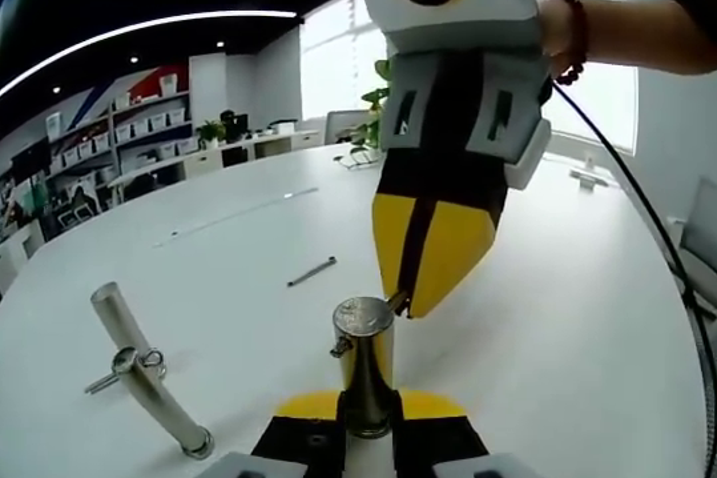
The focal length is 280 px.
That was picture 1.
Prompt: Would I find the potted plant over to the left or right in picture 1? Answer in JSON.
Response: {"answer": "left"}

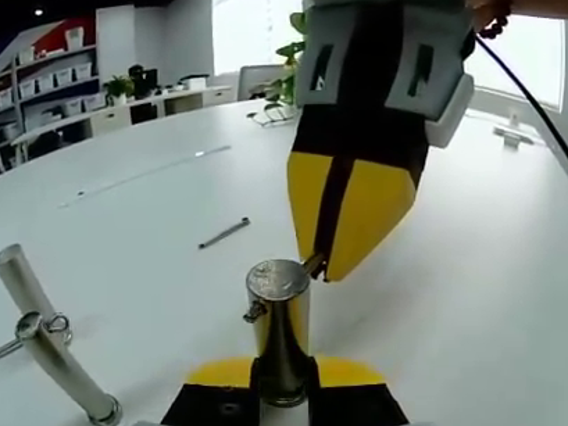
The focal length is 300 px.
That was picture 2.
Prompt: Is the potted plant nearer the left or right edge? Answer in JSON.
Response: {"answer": "left"}

